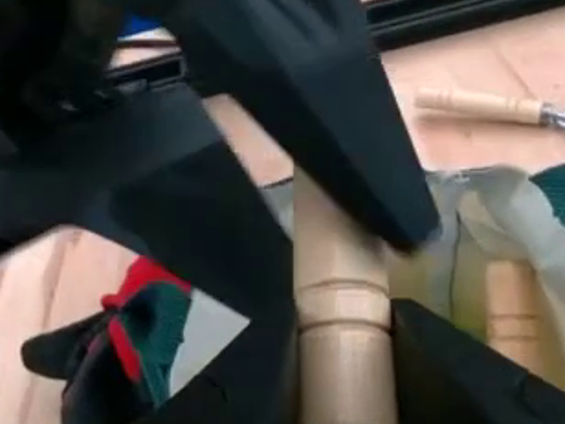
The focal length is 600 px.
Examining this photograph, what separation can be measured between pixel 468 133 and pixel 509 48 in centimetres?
11.6

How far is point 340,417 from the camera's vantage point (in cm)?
9.2

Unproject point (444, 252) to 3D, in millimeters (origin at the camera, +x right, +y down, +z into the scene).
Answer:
(57, 14, 210)

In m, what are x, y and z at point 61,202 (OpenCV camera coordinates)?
(-0.049, -0.002, 0.131)

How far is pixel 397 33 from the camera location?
0.536 meters

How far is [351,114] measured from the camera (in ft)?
0.335

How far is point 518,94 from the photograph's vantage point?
0.459 m

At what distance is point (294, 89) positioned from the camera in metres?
0.095

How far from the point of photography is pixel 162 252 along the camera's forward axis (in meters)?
0.131

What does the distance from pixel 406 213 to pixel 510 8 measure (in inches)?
19.59

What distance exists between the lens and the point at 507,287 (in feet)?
0.656

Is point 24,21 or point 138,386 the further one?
point 138,386

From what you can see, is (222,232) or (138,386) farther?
(138,386)

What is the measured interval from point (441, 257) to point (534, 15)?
41.3 centimetres

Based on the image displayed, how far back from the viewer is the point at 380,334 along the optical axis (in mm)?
100

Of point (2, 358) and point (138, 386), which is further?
point (2, 358)
